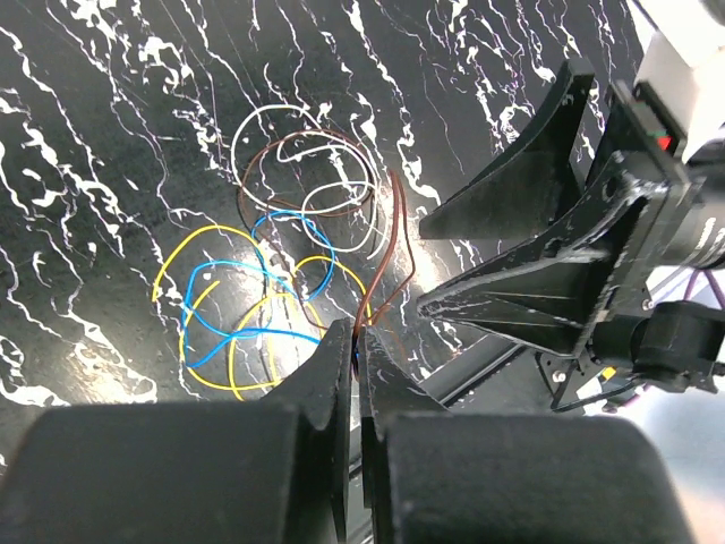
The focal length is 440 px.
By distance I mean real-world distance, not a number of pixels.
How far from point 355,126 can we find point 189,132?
153 mm

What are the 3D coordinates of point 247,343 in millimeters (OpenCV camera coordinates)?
(-105, 61, 396)

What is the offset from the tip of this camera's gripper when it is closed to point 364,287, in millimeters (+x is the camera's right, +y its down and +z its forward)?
(2, -8, 288)

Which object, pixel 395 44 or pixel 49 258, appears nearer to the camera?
pixel 49 258

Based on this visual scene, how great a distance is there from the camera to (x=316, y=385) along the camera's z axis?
3.48 inches

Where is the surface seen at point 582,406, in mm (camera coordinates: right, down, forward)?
(267, 159, 535)

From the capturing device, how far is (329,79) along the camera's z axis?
42.3 cm

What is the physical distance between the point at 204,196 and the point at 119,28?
0.15 meters

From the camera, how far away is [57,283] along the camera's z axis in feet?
1.12

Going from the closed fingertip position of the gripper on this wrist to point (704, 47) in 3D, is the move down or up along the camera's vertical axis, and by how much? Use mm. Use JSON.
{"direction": "up", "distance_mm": 94}

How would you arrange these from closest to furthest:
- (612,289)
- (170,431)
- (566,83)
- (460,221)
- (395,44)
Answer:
1. (170,431)
2. (612,289)
3. (566,83)
4. (460,221)
5. (395,44)

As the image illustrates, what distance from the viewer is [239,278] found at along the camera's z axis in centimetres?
39.3

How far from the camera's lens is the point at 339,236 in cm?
42.7

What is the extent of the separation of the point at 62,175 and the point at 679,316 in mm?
569

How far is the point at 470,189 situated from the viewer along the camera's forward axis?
0.25 meters

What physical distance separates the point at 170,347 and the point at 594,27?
0.62 meters

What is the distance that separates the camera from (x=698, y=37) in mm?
143

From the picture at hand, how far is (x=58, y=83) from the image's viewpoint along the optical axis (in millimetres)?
341

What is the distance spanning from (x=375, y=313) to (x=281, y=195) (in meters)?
0.14

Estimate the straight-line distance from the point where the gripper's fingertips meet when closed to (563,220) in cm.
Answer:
9.7

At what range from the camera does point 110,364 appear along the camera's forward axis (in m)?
0.36

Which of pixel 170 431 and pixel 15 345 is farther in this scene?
pixel 15 345

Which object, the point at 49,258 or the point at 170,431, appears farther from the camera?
the point at 49,258

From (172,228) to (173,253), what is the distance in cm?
2.1

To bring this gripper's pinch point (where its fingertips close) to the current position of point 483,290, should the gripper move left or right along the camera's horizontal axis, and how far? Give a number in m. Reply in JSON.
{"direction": "right", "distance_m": 0.058}

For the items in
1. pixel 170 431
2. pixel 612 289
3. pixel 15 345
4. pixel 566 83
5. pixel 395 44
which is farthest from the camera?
pixel 395 44

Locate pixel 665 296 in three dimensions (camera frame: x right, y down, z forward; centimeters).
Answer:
(41.3, 2.8, 59.9)
